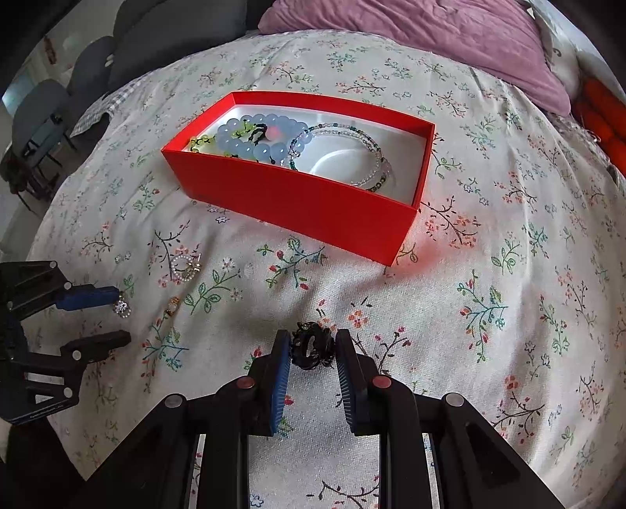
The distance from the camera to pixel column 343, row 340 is 0.11 meters.
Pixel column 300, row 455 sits 0.10 meters from the camera.
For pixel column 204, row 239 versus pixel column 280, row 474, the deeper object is pixel column 204, row 239.
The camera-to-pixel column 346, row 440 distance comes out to 0.10 meters.
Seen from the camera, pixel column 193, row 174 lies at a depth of 0.15 meters.
